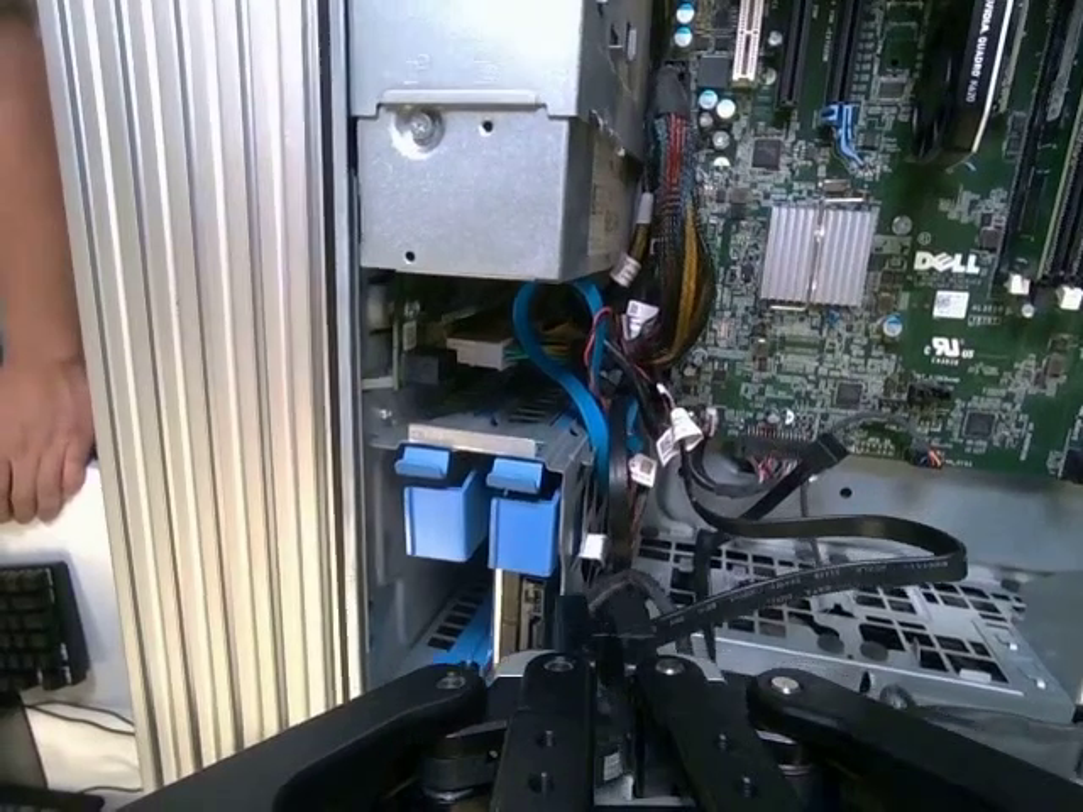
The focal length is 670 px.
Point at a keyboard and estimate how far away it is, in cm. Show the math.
Location: (34, 628)
Opposite edges: (44, 564), (44, 689)
Size in pixels = 689 - 564 = 125 px
Real size ≈ 12.2 cm
Depth = focal length × real size / size in pixels = 670 × 12.2 / 125 = 65.4 cm
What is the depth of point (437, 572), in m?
0.309
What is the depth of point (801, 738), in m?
0.095
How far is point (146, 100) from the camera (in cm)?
38.3
